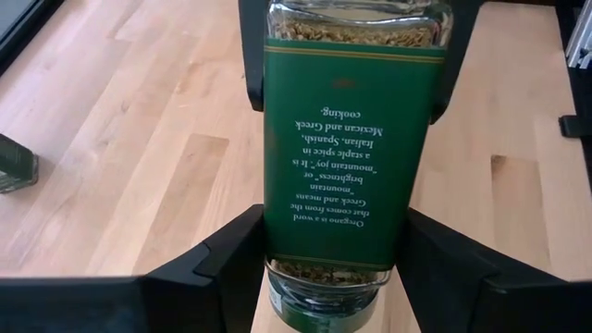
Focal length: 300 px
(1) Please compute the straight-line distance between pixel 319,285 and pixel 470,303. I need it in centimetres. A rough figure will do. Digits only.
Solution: 4
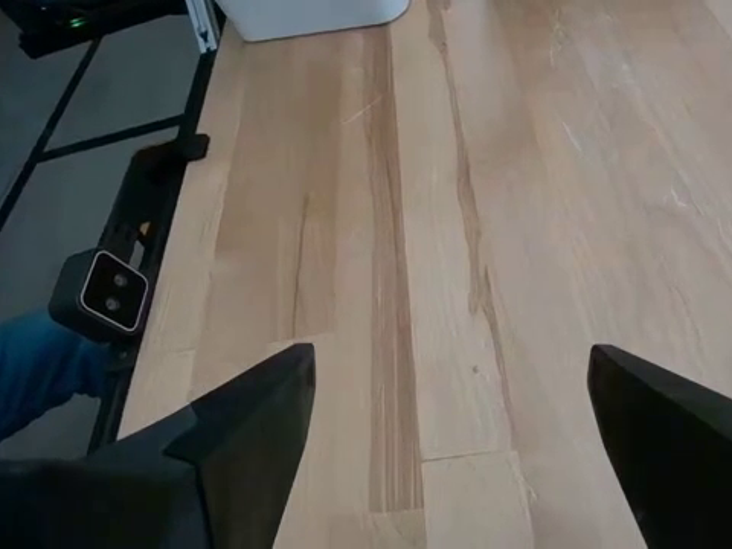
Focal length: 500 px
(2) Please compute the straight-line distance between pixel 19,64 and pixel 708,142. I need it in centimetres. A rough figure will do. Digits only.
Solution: 346
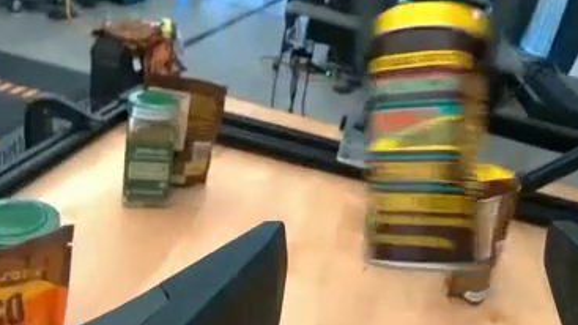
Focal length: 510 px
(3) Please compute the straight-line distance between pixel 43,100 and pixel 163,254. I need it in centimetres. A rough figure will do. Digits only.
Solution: 28
